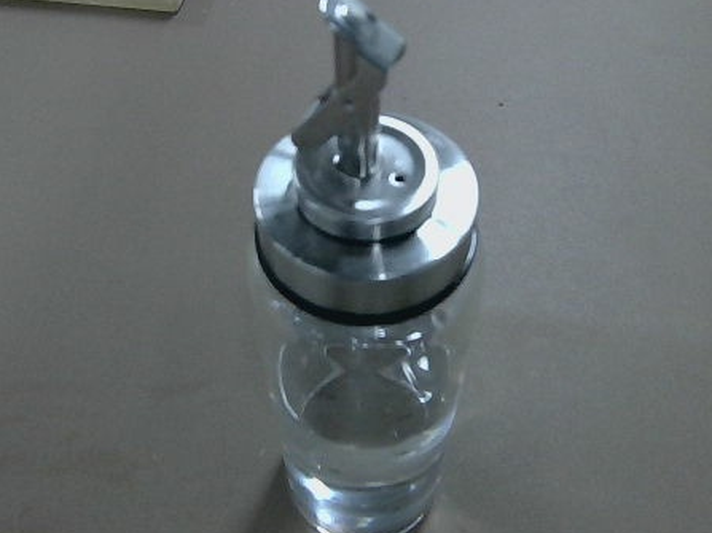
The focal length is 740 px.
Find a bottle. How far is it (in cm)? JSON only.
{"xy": [363, 274], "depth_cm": 15.1}
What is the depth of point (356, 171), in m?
0.15
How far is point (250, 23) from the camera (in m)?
0.46
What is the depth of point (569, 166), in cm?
38.7
